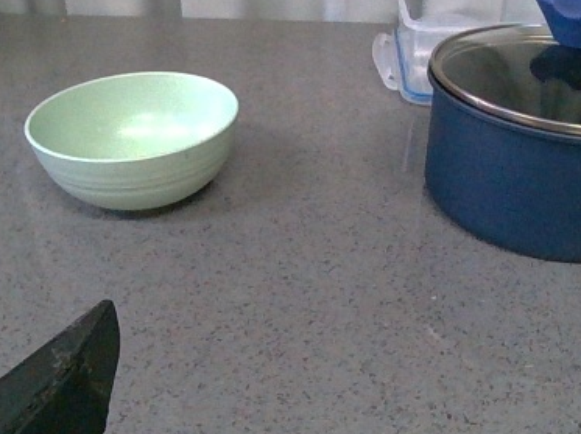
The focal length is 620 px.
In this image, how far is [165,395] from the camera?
28.4cm

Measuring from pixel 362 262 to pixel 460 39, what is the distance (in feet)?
0.56

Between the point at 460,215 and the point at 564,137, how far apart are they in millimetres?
90

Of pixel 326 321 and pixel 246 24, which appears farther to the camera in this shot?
pixel 246 24

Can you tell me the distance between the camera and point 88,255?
36.9 cm

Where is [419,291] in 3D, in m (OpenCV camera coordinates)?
(0.070, 0.040, 0.338)

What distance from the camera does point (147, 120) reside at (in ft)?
1.51

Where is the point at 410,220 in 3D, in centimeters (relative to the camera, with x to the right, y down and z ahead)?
(7.6, 0.2, 39.4)

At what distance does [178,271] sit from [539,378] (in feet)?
0.65

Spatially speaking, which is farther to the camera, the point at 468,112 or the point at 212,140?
the point at 212,140

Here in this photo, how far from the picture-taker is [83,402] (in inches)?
3.48

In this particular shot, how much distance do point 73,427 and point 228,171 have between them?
0.37 meters

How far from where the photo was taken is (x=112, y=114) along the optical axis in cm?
44.4

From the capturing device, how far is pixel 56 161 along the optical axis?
0.36 m

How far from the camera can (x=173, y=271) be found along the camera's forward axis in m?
0.36

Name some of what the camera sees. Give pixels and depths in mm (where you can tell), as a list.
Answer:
- clear plastic container (466, 7)
- navy pot (561, 164): 317 mm

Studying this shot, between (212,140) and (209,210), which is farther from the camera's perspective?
(209,210)

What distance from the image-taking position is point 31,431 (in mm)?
76
